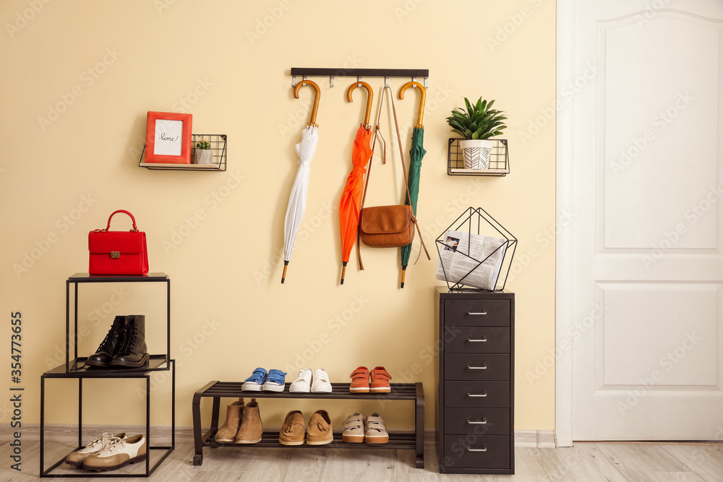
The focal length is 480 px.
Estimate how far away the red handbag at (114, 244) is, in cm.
206.6
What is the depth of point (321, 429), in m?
2.156
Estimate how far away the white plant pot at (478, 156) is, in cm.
224.6
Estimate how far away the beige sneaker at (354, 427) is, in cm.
215.4
